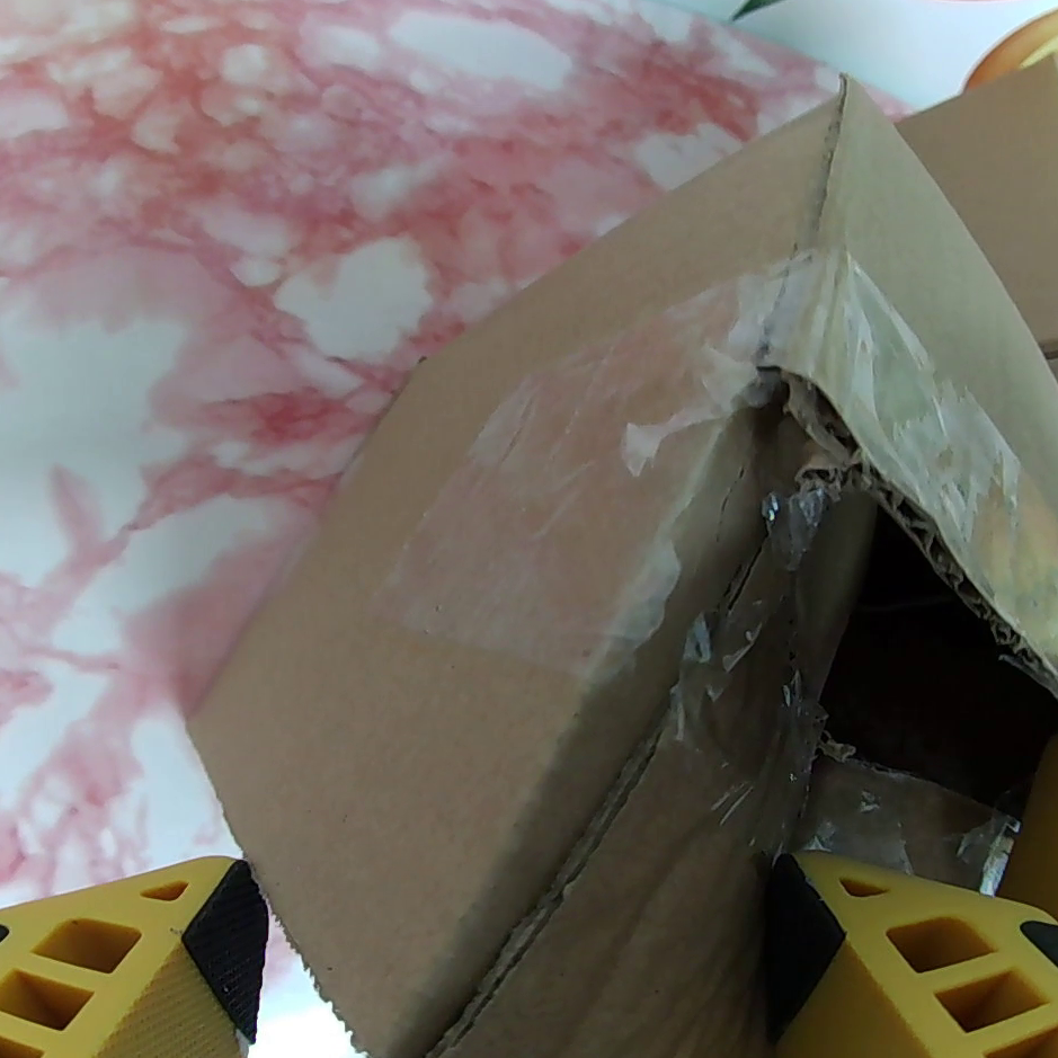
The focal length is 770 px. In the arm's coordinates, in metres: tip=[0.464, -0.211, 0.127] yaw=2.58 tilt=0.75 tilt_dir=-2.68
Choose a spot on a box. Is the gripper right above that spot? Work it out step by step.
Box: pixel (509, 744)
Going straight down, the gripper lands at: (467, 876)
Error right in the picture: about -0.007 m (measured in the arm's xy plane; from this camera angle, the point appears right of the landing spot)
Error up in the picture: about 0.021 m
Picture right, in the arm's axes = (cos(yaw), sin(yaw)) = (cos(2.58), sin(2.58)) = (-0.846, 0.533)
Picture up, in the arm's axes = (-sin(yaw), cos(yaw)) = (-0.533, -0.846)
Move = error right * picture right + error up * picture up = -0.007 * (-0.846, 0.533) + 0.021 * (-0.533, -0.846) = (-0.005, -0.021) m
Target = tip + move = (0.464, -0.211) + (-0.005, -0.021) = (0.459, -0.232) m
Length of the move = sqrt((-0.005)^2 + (-0.021)^2) = 0.022 m
Lined up (within 0.02 m)? 0.022 >= 0.02, so no
